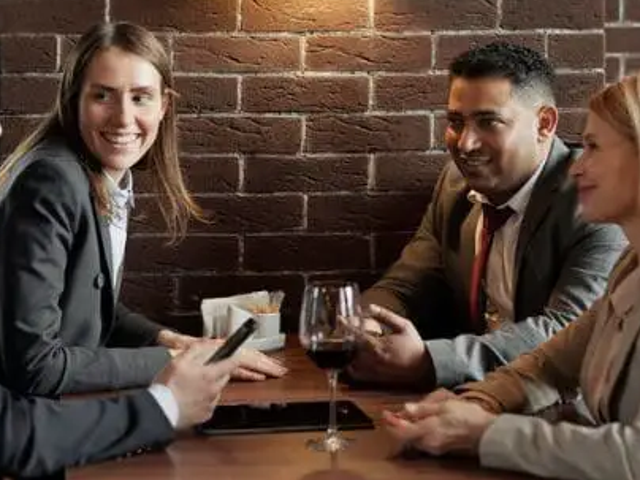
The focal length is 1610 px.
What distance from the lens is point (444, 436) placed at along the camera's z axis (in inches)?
85.7

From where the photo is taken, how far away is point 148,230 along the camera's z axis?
3812 mm

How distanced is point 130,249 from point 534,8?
1.12 meters

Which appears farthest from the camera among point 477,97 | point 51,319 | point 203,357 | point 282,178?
point 282,178

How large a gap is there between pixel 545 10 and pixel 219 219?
3.04 feet

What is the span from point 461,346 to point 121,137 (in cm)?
75

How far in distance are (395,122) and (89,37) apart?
982 millimetres

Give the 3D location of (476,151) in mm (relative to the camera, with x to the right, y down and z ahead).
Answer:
(312, -178, 3227)

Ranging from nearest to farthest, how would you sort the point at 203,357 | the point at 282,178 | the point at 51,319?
the point at 203,357, the point at 51,319, the point at 282,178

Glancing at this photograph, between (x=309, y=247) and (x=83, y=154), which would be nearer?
(x=83, y=154)

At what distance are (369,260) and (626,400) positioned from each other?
5.58 ft

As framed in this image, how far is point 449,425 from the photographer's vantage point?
7.15 feet

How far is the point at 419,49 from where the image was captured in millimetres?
3818

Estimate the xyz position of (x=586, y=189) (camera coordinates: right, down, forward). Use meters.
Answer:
(0.40, -0.08, 2.40)

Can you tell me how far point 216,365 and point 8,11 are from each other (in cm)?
165

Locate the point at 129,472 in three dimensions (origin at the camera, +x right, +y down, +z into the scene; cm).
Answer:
(-25, 31, 214)

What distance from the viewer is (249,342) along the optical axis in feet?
10.1

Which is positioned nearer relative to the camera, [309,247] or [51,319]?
[51,319]

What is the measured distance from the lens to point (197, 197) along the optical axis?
12.5 feet

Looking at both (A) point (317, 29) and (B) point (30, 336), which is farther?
(A) point (317, 29)

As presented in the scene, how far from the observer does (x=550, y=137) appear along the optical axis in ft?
10.8

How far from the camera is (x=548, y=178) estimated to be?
3.20 metres

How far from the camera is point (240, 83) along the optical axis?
3.78 m
